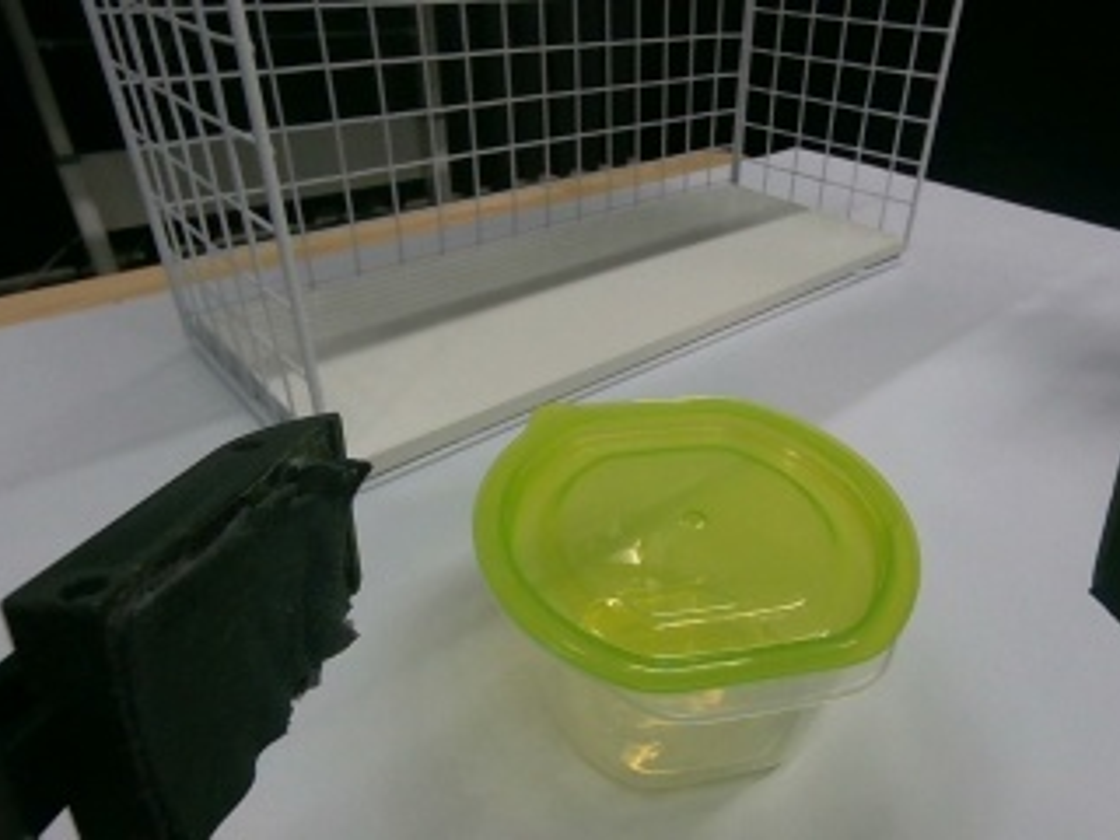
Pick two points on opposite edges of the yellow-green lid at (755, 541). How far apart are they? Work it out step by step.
Physical size ≈ 10.0 cm
Opposite edges: (477, 556), (911, 533)
Apparent size = √((911 - 477)² + (556 - 533)²) = 435 px
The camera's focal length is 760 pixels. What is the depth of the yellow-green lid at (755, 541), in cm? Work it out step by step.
Distance from the camera = focal length × physical size / apparent size = 760 × 10.0 / 435 = 17.5 cm
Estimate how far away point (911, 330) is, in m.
0.42
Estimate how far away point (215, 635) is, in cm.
6.4
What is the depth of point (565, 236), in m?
0.47
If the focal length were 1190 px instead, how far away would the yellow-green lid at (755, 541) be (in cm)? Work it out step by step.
Distance from the camera = focal length × physical size / apparent size = 1190 × 10.0 / 435 = 27.4 cm
